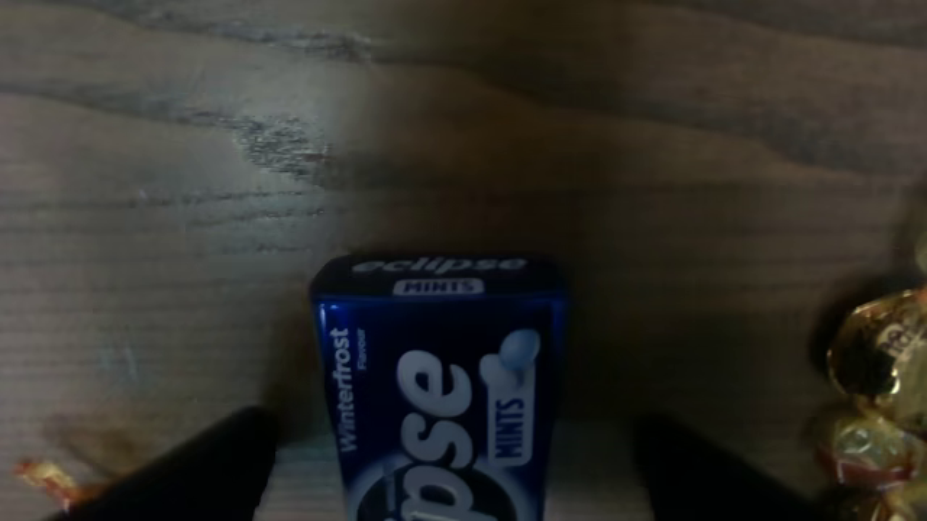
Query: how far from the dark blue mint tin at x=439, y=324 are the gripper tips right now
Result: 3.0 centimetres
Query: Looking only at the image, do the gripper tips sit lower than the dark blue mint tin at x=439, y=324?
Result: Yes
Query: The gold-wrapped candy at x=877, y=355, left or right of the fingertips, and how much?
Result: Right 7.8 centimetres
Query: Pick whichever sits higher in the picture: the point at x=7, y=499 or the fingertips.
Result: The fingertips
